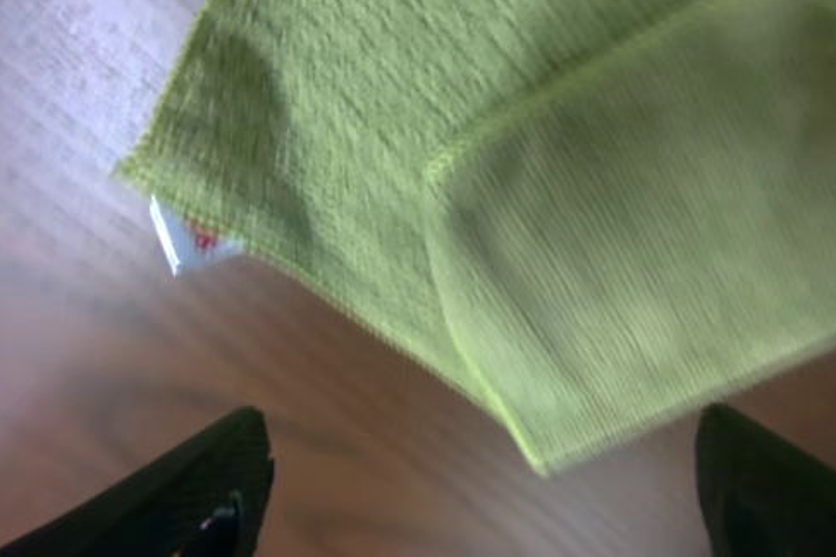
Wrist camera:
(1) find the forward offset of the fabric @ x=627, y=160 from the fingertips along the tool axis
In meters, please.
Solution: 0.074 meters
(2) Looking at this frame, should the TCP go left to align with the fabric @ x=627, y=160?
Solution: nope
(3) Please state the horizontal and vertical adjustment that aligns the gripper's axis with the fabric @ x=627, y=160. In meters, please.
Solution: right 0.040 meters / up 0.030 meters
